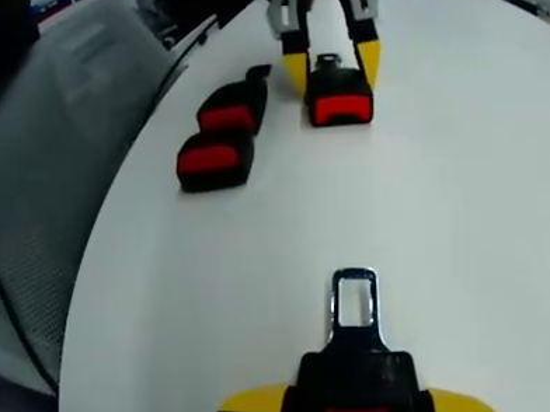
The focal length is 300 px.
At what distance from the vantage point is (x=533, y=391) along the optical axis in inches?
3.21

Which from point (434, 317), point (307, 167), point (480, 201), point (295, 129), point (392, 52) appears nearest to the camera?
point (434, 317)

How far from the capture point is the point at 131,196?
23.5 centimetres

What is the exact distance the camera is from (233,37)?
1.591 ft

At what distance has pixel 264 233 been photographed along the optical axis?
178 mm

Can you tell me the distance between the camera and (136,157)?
0.272 m

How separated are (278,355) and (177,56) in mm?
750

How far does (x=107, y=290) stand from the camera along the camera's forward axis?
7.05 inches

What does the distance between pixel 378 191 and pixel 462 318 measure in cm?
9.5

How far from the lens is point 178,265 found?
6.98 inches

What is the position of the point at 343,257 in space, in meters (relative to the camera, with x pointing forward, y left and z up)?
(0.156, -0.037, -0.028)

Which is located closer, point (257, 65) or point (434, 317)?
point (434, 317)

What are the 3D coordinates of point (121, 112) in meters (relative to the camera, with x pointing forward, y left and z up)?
(0.312, 0.189, 0.117)

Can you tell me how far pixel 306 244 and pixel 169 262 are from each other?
8.9cm

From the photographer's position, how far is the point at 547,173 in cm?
16.7

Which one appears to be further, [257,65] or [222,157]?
[257,65]

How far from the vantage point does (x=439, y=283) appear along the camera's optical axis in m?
0.133

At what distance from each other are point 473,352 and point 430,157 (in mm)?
140

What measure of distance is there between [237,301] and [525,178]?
221 mm

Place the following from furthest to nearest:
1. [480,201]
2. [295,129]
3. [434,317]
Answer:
[295,129], [480,201], [434,317]

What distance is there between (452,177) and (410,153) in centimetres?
3.6

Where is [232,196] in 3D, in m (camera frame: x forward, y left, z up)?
(0.204, 0.030, 0.007)

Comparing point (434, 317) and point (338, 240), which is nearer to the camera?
point (434, 317)
